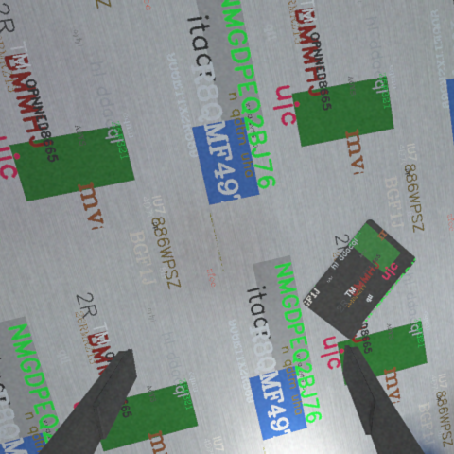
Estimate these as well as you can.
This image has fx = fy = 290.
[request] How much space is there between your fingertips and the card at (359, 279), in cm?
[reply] Something like 13 centimetres.
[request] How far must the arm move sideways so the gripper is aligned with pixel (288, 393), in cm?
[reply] 3 centimetres right or so.
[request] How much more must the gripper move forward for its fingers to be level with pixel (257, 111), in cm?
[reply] Around 11 centimetres to go.
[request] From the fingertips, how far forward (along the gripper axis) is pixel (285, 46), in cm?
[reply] Pixel (285, 46): 12 centimetres.
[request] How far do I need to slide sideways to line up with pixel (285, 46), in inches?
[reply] 1 inch right, approximately.
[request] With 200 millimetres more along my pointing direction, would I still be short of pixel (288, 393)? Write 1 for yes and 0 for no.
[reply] 0
